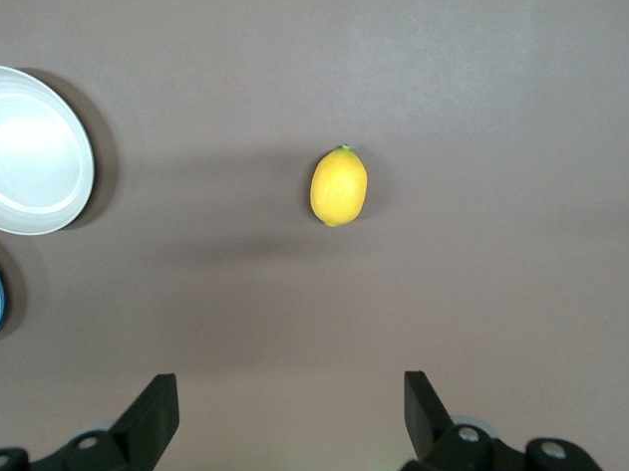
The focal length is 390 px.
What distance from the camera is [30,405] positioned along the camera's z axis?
58.7cm

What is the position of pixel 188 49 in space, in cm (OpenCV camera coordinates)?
(-14.0, -20.8, 42.9)

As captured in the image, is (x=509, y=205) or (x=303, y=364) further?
(x=303, y=364)

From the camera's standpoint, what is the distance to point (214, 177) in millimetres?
469

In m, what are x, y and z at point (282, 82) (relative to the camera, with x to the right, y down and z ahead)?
(-0.036, -0.172, 0.433)

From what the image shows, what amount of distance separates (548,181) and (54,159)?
593 mm

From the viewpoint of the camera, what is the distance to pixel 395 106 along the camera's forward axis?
43.3cm

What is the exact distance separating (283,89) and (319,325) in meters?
0.300

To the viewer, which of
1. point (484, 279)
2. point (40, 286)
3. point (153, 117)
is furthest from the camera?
point (40, 286)

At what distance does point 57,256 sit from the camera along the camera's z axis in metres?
0.512

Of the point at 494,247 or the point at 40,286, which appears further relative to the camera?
the point at 40,286

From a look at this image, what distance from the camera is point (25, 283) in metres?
0.527

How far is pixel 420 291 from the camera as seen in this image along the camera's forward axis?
0.495 m

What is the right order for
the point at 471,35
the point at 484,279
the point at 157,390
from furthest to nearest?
the point at 484,279 > the point at 471,35 > the point at 157,390

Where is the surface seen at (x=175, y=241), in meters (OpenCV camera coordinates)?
(-0.178, 0.008, 0.496)

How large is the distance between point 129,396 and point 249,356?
0.658 ft

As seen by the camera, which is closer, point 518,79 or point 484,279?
point 518,79

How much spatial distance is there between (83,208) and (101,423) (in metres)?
0.344

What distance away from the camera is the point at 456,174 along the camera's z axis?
45.1 cm

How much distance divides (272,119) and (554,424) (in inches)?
22.44

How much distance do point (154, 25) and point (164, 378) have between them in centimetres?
41.8

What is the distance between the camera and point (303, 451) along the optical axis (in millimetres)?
581

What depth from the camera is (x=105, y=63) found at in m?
0.439
